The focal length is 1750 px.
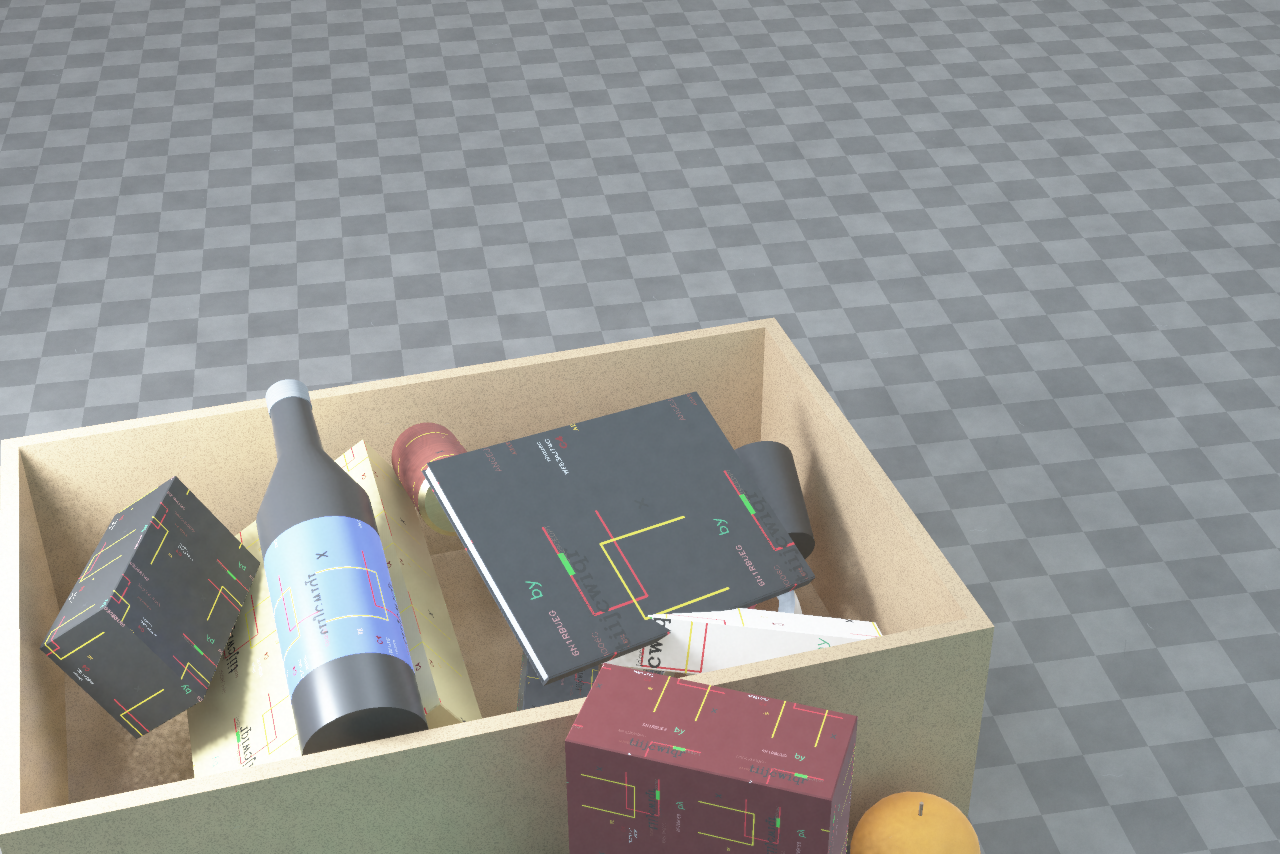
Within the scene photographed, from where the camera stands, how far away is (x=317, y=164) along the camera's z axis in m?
2.049

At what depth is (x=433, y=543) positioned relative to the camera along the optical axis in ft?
4.675

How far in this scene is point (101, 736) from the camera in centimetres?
125.8

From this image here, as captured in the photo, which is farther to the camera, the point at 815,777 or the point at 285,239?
the point at 285,239

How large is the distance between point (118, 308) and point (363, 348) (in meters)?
0.271

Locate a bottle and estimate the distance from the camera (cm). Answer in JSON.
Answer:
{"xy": [331, 592], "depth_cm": 106.7}

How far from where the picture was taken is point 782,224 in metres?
1.917

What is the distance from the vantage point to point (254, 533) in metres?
1.311

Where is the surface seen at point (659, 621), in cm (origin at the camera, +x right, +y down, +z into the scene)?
(1.3, 12.8, 115.5)

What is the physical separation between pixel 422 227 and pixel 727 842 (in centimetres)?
109.6

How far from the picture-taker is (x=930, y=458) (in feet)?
5.071

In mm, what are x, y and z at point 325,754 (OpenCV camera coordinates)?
(-181, 189, 1008)

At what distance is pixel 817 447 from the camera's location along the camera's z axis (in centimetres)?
132.9

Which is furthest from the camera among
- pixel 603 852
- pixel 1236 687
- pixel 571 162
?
pixel 571 162

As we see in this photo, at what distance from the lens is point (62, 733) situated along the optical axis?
123.7 centimetres

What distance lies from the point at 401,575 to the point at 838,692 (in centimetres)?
30.4

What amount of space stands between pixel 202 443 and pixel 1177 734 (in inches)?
29.40

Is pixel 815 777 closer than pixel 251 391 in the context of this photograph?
Yes
